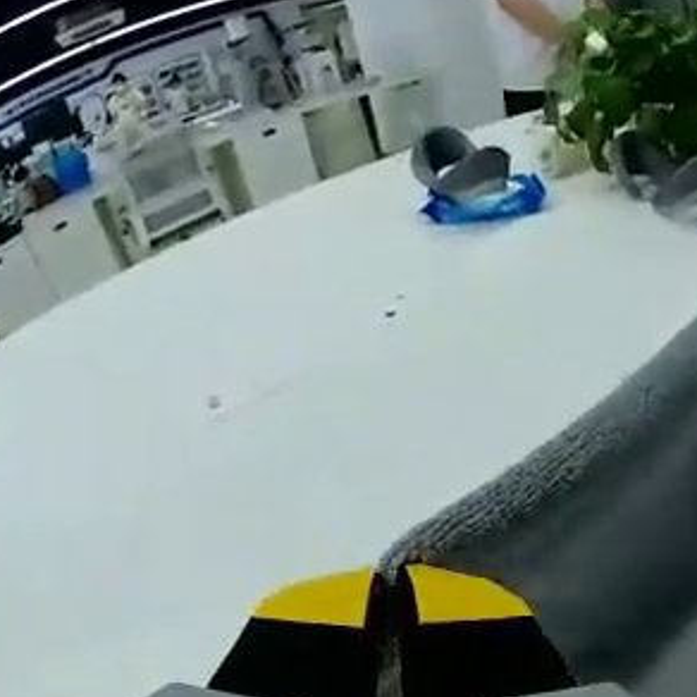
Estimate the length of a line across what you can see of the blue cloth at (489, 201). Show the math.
Actual size ≈ 17.3 cm
Edge pixels: (427, 216), (546, 189)
Size in pixels = √((546 - 427)² + (216 - 189)²) = 122 px
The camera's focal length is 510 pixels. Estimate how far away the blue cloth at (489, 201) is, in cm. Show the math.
Distance = focal length · actual size / size in pixels = 510 · 17.3 / 122 = 72.3 cm
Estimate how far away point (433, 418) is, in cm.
38.3
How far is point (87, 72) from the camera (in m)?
4.488
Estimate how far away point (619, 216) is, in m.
0.622
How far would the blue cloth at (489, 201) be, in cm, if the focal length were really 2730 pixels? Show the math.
Distance = focal length · actual size / size in pixels = 2730 · 17.3 / 122 = 387.1 cm
